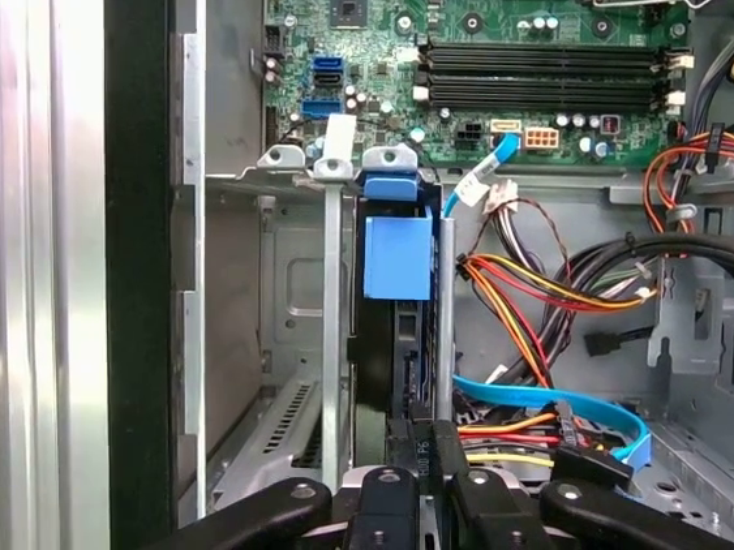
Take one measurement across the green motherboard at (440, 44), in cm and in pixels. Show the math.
Real span ≈ 24.2 cm
Opposite edges: (265, 43), (685, 46)
Span in pixels = √((685 - 265)² + (46 - 43)²) = 420 px
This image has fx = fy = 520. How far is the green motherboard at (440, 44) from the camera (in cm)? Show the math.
Depth = focal length · real span / span in pixels = 520 · 24.2 / 420 = 30.0 cm
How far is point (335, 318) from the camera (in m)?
0.168
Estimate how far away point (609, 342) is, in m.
0.318
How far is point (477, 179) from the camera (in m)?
0.255
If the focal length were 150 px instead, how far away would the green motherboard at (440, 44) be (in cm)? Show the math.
Depth = focal length · real span / span in pixels = 150 · 24.2 / 420 = 8.6 cm
